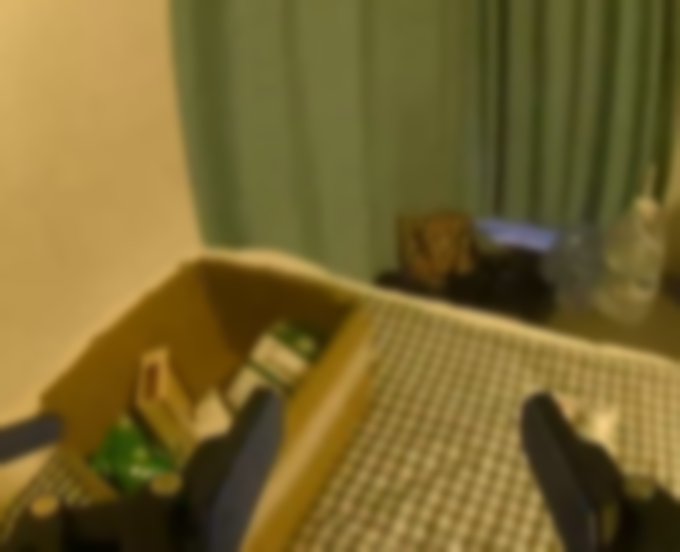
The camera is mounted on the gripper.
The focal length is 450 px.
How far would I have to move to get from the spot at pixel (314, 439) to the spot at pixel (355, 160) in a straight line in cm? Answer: 99.2
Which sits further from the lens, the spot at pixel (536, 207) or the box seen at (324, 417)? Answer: spot at pixel (536, 207)
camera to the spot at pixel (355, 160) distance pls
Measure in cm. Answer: 122.4
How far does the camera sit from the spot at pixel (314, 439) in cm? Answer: 34.5
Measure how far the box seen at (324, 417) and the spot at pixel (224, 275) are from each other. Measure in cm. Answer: 21.4
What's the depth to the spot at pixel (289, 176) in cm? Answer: 103.9
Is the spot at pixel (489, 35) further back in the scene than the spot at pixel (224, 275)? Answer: yep
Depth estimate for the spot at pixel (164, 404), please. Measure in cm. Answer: 37.9
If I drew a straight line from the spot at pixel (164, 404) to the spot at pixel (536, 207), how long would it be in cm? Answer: 199.7
